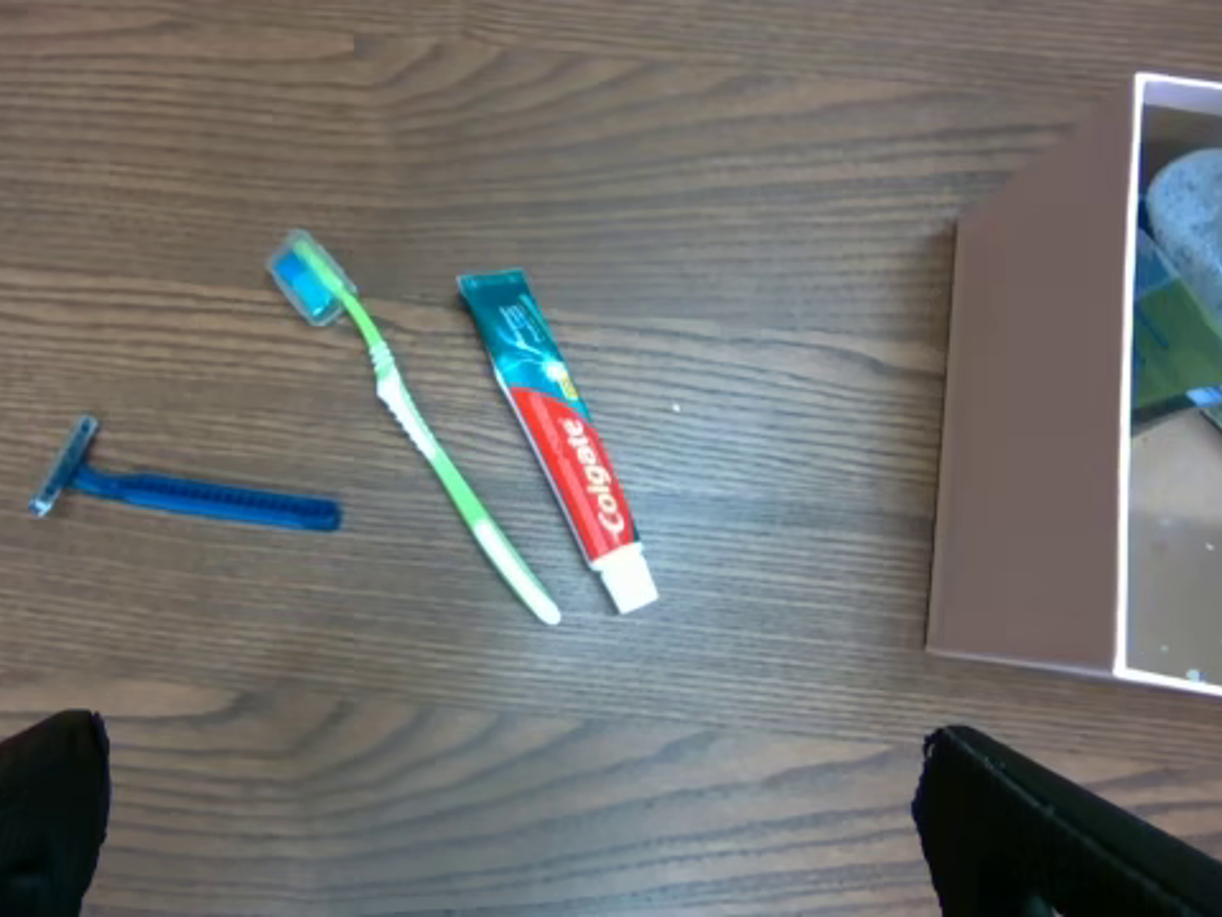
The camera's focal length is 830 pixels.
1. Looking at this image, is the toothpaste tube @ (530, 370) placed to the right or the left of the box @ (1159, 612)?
Left
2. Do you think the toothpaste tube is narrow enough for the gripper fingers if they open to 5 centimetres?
Yes
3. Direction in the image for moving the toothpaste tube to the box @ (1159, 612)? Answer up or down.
Down
